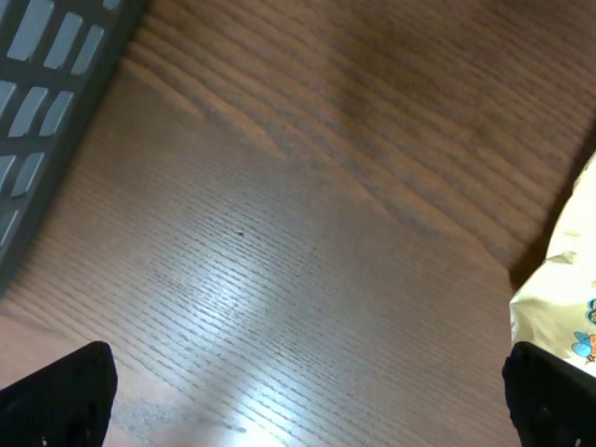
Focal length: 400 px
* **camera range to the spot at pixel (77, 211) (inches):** 10.6
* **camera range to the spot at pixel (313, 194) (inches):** 10.0
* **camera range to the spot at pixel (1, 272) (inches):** 10.0
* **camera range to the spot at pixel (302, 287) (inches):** 10.4
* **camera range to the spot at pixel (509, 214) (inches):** 9.7
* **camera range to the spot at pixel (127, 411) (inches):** 11.4
